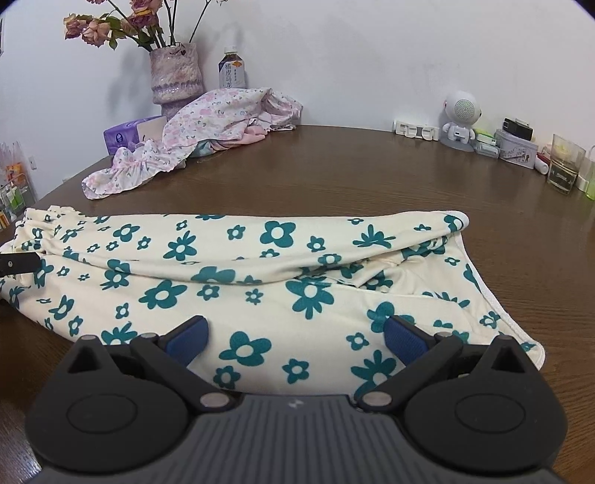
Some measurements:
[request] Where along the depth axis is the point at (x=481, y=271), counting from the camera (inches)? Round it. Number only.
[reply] 8
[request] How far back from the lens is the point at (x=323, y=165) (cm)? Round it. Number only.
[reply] 38
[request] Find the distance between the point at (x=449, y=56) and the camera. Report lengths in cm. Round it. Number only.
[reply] 44
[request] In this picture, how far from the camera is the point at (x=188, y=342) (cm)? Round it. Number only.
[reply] 11
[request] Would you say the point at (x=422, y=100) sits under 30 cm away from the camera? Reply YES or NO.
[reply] NO
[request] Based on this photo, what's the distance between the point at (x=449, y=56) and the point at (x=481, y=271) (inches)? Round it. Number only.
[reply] 22
